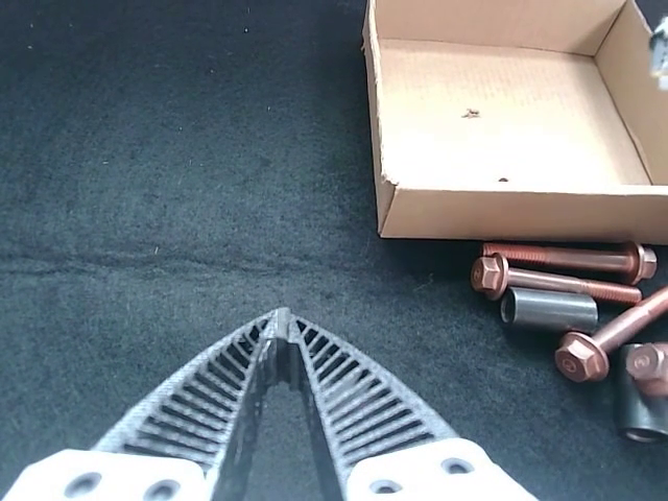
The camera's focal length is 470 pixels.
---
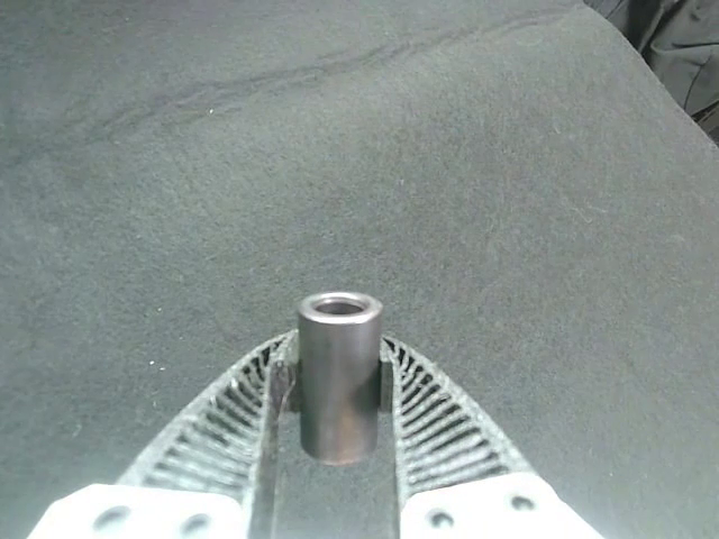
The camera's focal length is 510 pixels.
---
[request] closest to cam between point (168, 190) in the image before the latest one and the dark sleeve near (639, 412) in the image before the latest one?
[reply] the dark sleeve near (639, 412) in the image before the latest one
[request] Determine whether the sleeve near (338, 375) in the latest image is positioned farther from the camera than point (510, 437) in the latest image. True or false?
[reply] false
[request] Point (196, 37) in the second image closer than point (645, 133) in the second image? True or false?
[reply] true
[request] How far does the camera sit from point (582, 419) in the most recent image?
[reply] 22.0 cm
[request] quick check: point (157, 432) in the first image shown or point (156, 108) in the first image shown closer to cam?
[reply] point (157, 432) in the first image shown
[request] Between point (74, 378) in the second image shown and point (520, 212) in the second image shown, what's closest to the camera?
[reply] point (74, 378) in the second image shown
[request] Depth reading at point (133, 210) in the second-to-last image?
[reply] 19.1 cm
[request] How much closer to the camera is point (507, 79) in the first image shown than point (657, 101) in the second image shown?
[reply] 9.4 cm
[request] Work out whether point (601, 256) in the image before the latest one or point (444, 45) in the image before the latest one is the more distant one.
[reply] point (444, 45) in the image before the latest one
